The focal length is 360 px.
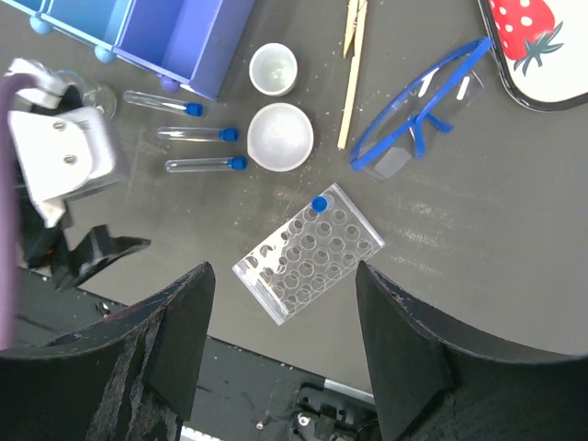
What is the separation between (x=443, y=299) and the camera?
365 millimetres

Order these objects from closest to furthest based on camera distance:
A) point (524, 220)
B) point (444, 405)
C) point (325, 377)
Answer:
point (444, 405)
point (524, 220)
point (325, 377)

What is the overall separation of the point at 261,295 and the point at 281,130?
0.577 feet

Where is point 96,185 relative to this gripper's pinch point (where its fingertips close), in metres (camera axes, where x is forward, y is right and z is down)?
(0.056, -0.110, -0.042)

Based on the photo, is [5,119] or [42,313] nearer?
[5,119]

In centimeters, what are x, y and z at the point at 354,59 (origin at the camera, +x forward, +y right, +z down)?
(34.1, 5.7, -15.6)

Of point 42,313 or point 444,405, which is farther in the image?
point 42,313

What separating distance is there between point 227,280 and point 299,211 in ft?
0.37

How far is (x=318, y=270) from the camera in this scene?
0.38 m

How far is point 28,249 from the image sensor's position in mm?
254

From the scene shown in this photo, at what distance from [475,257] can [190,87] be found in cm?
31.4

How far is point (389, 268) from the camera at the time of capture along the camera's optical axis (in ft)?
1.21

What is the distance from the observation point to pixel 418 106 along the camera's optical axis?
348mm

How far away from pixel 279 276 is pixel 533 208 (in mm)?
260

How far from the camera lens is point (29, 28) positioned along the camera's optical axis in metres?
0.40

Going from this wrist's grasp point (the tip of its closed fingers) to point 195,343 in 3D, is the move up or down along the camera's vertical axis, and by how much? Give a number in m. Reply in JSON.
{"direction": "down", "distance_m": 0.019}

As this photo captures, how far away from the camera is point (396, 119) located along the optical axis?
353mm

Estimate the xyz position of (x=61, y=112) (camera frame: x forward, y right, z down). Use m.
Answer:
(0.195, -0.128, -0.061)

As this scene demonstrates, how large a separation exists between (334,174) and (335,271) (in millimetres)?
101

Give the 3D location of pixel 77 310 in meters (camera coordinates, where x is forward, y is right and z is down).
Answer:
(0.430, -0.261, 0.105)

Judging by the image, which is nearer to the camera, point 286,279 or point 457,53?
point 457,53

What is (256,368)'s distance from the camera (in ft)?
1.32

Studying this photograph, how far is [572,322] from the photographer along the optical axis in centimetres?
34.9

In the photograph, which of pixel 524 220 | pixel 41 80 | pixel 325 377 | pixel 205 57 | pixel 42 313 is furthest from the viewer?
pixel 42 313

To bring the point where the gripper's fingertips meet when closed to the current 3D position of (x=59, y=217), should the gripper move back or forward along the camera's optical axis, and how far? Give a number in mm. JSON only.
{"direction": "forward", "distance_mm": 72}

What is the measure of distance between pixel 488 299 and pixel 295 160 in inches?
9.36

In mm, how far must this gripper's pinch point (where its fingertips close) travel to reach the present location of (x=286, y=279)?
242
